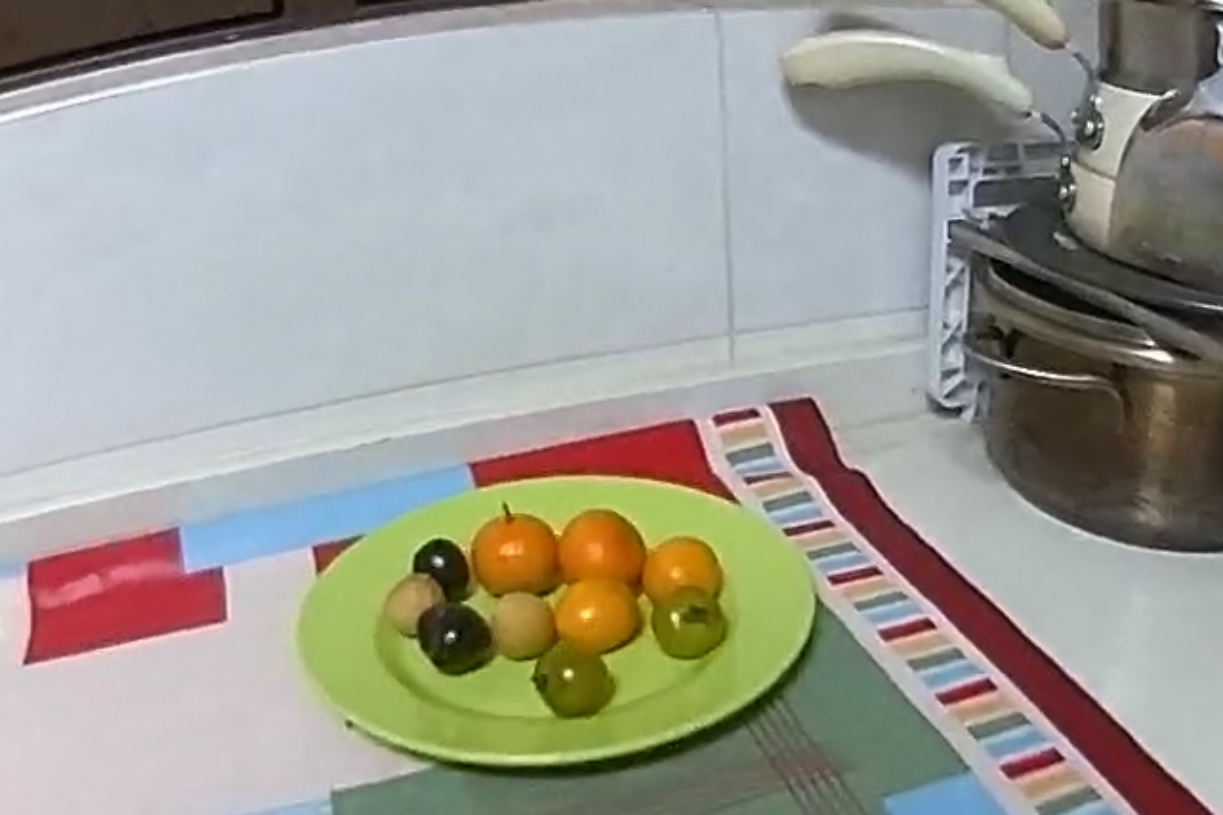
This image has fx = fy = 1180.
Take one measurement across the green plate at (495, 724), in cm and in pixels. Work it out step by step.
Physical size ≈ 22.1 cm
Edge pixels: (298, 623), (813, 623)
Apparent size = 813 - 298 = 515 px
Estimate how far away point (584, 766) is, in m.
0.440
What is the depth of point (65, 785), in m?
0.448
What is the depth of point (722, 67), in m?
0.577
